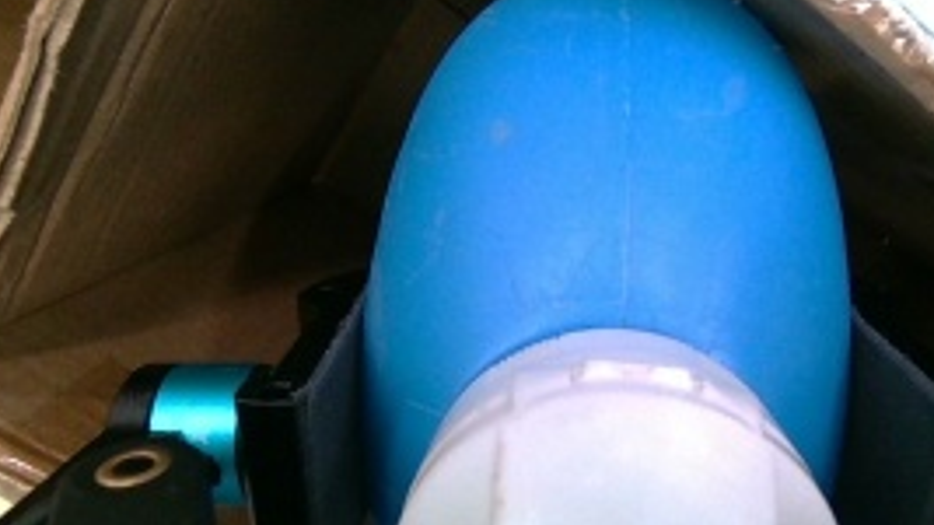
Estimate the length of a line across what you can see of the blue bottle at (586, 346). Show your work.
True size ≈ 5.7 cm
Endpoints: (365, 346), (848, 346)
Apparent size = 848 − 365 = 483 px
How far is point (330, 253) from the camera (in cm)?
20.0
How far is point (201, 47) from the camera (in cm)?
10.6
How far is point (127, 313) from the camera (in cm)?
12.5
